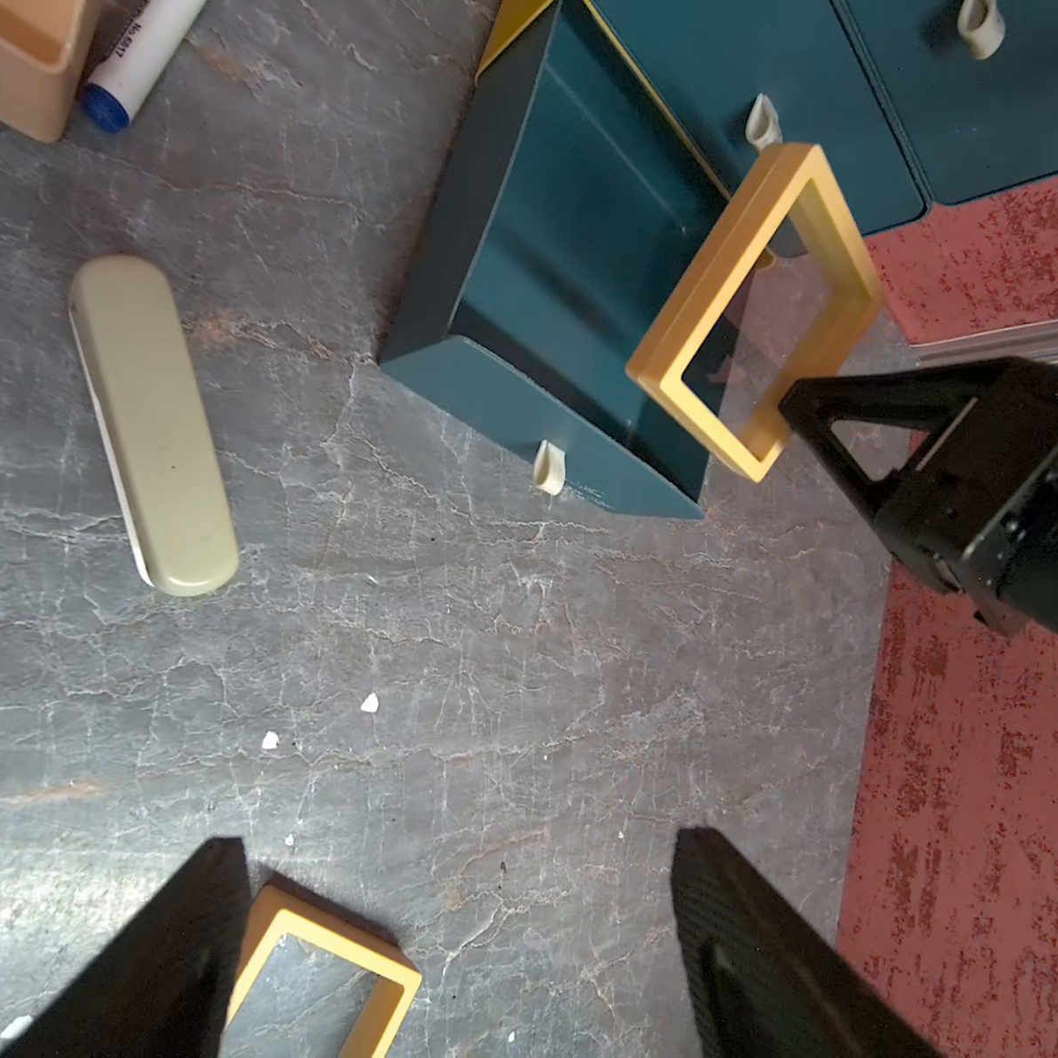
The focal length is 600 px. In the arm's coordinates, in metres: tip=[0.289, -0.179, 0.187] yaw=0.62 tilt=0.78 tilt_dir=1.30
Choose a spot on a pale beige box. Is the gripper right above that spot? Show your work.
Pale beige box: pixel (1, 53)
Going straight down, the gripper lands at: (192, 657)
Offset right in the picture: about -0.058 m
Offset up in the picture: about 0.172 m
Picture right, in the arm's axes = (cos(yaw), sin(yaw)) = (cos(0.62), sin(0.62)) = (0.814, 0.581)
Picture up, in the arm's axes = (-sin(yaw), cos(yaw)) = (-0.581, 0.814)
Move = offset right * picture right + offset up * picture up = -0.058 * (0.814, 0.581) + 0.172 * (-0.581, 0.814) = (-0.147, 0.106) m
Target = tip + move = (0.289, -0.179) + (-0.147, 0.106) = (0.142, -0.073) m
Distance to move = sqrt((-0.147)^2 + 0.106^2) = 0.181 m
Lined up (within 0.02 m)? 0.181 >= 0.02, so no
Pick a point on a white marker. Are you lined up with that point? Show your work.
White marker: pixel (124, 78)
Going straight down, the gripper lands at: (192, 657)
Offset right in the picture: about -0.025 m
Offset up in the picture: about 0.194 m
Picture right, in the arm's axes = (cos(yaw), sin(yaw)) = (cos(0.62), sin(0.62)) = (0.814, 0.581)
Picture up, in the arm's axes = (-sin(yaw), cos(yaw)) = (-0.581, 0.814)
Move = offset right * picture right + offset up * picture up = -0.025 * (0.814, 0.581) + 0.194 * (-0.581, 0.814) = (-0.133, 0.143) m
Target = tip + move = (0.289, -0.179) + (-0.133, 0.143) = (0.156, -0.036) m
Distance to move = sqrt((-0.133)^2 + 0.143^2) = 0.195 m
Lined up (within 0.02 m)? 0.195 >= 0.02, so no
